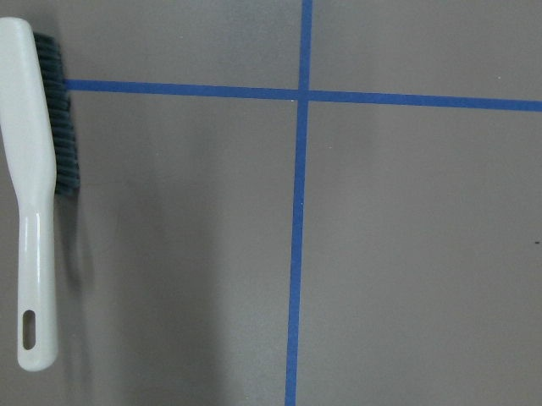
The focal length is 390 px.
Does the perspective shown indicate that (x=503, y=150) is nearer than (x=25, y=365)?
No

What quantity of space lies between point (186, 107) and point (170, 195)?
0.275 feet

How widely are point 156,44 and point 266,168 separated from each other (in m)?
0.155

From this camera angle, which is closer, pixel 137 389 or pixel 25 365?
pixel 25 365

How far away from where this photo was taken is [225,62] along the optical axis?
0.367 m

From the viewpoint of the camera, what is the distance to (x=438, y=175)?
37.2cm

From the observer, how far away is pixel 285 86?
369 mm

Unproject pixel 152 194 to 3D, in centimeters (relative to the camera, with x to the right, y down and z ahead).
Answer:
(-11.2, -0.7, 36.6)

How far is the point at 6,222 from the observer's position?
36.3 centimetres

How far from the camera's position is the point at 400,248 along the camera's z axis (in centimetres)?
37.2

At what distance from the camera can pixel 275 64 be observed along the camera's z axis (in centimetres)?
36.8

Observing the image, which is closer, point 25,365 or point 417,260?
point 25,365

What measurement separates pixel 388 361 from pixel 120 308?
25.7 centimetres

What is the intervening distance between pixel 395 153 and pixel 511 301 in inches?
7.14

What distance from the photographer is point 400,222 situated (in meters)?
0.372

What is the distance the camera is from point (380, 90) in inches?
14.60

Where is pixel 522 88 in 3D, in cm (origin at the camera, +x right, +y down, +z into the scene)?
(24.0, -10.9, 37.4)

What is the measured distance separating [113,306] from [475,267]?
13.57 inches

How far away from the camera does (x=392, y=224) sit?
1.219 ft

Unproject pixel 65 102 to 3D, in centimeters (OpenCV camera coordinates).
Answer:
(-19.1, -9.2, 36.1)

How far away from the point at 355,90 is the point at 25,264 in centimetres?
31.6
